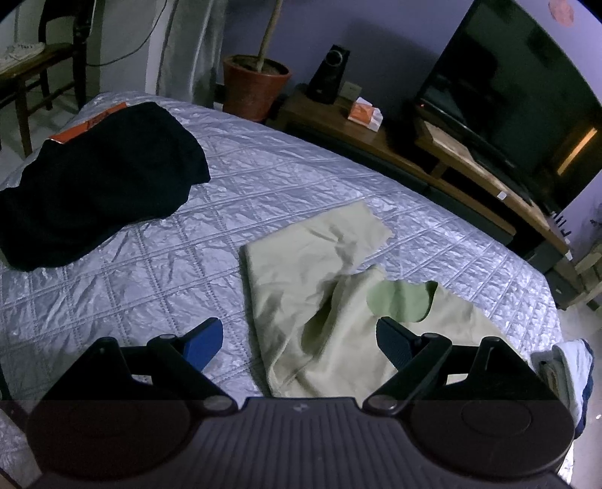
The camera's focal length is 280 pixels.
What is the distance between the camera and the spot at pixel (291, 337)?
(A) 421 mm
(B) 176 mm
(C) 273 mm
C
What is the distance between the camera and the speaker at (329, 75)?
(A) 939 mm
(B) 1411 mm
A
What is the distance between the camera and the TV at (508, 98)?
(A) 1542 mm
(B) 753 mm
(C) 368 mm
B
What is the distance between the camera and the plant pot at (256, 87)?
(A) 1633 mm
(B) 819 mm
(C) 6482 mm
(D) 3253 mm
B
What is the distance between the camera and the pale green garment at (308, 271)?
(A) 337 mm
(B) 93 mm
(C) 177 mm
A
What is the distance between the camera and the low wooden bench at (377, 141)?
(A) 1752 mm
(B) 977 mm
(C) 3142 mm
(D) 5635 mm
B
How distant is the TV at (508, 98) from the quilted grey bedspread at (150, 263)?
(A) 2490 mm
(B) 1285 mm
B
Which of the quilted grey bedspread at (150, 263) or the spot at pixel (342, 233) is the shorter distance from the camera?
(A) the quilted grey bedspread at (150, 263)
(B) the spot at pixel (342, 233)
A
